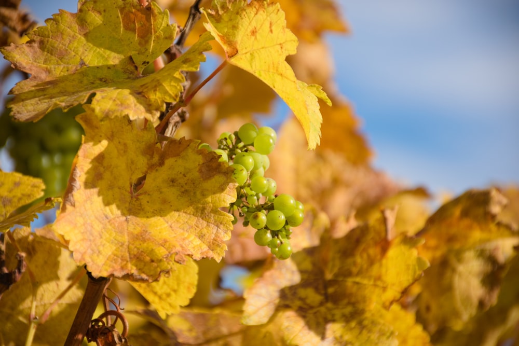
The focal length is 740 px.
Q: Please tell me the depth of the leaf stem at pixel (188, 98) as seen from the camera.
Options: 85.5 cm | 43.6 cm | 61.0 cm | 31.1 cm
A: 43.6 cm
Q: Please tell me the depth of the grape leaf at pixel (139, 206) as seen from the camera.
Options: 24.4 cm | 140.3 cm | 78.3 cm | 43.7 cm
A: 43.7 cm
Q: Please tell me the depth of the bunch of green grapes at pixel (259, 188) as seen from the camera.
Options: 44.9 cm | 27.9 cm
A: 44.9 cm
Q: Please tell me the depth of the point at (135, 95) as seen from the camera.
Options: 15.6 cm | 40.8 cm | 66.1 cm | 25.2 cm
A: 40.8 cm
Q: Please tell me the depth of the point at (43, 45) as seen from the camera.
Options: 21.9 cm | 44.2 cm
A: 44.2 cm
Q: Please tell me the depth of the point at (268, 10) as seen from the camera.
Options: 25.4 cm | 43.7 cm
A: 43.7 cm
